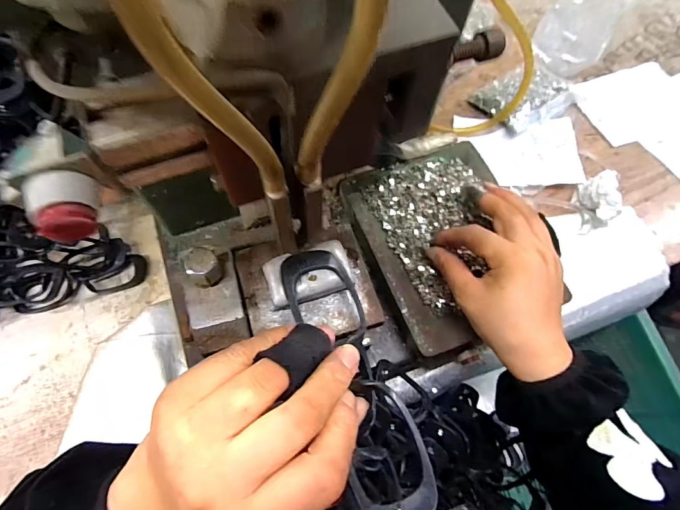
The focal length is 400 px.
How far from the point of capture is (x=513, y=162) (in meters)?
0.576

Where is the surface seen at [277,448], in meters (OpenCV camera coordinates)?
(-0.026, 0.079, 0.160)

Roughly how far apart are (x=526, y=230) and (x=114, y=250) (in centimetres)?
43.2

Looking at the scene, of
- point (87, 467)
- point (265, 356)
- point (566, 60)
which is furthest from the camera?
point (566, 60)

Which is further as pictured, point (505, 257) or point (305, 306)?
point (505, 257)

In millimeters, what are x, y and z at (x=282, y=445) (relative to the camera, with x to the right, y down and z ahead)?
(-24, 78, 161)

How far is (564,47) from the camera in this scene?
0.717m

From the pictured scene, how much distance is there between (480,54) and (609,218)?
458 millimetres

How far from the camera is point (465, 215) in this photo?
0.410m

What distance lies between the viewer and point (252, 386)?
0.172 meters

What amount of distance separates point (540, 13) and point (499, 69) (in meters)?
0.173

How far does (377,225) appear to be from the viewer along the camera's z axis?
40.6 cm

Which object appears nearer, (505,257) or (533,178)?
(505,257)

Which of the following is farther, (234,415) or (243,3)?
(234,415)

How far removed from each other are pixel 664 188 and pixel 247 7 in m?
0.742

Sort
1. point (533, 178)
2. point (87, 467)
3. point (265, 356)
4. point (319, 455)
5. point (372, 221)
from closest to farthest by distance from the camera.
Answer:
1. point (319, 455)
2. point (265, 356)
3. point (87, 467)
4. point (372, 221)
5. point (533, 178)

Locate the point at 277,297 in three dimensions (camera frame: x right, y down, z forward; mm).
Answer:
(-38, 26, 238)

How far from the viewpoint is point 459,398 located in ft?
1.407

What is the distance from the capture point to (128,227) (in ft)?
1.619

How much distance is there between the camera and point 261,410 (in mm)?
168

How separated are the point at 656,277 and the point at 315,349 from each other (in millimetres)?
532

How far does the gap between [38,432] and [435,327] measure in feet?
1.349

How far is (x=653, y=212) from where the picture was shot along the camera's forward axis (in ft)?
1.979
